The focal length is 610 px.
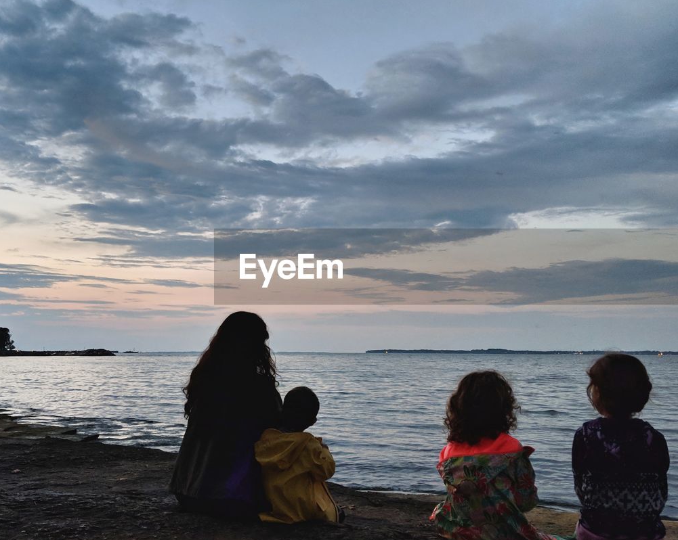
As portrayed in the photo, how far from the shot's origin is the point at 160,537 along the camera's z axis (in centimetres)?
495

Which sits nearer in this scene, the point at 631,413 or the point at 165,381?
the point at 631,413

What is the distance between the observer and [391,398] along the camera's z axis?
28.3 metres

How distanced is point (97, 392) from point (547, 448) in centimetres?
2469

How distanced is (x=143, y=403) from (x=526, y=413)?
1485 centimetres

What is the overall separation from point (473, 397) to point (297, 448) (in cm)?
160

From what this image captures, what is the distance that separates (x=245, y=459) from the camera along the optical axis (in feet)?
17.3

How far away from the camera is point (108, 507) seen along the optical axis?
5827 millimetres

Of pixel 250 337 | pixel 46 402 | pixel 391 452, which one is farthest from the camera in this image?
pixel 46 402

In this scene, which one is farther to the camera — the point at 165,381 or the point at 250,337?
the point at 165,381

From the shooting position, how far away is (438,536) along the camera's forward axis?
5.04 m

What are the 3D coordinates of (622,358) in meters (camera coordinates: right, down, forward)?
(2.01, 0.64, 4.33)

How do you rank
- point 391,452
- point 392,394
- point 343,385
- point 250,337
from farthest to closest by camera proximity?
point 343,385 → point 392,394 → point 391,452 → point 250,337

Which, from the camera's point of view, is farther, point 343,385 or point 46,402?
point 343,385

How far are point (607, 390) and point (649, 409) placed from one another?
2267 cm

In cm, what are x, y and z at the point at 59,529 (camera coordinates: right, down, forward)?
(-230, 215, 508)

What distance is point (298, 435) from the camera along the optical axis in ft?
17.1

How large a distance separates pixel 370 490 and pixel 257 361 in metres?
5.04

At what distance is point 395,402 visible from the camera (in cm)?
2620

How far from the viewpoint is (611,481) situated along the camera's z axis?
4.32 metres

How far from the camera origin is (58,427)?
14.8 m

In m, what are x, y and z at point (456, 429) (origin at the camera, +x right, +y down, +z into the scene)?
(0.91, 1.23, 4.71)

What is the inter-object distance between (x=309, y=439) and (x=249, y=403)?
1.97 ft
